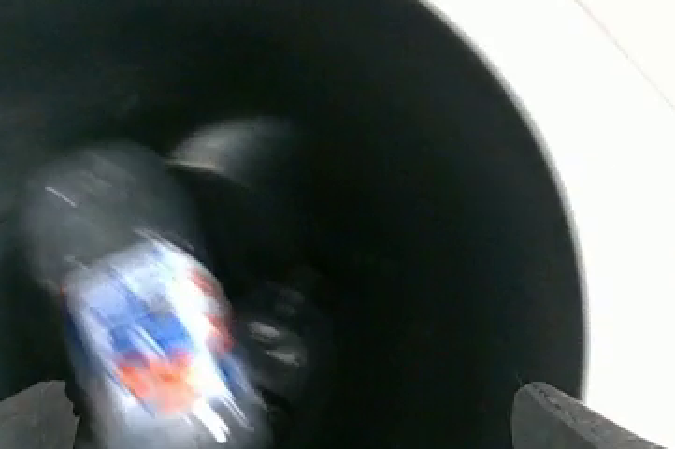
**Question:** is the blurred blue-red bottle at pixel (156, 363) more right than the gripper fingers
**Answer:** No

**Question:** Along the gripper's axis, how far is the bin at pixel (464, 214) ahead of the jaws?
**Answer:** 10.5 cm

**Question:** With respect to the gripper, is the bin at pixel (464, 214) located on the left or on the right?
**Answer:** Right

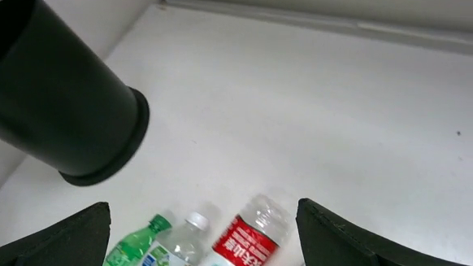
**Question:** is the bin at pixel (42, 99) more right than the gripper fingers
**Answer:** No

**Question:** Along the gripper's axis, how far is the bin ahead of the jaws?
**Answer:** 28.0 cm

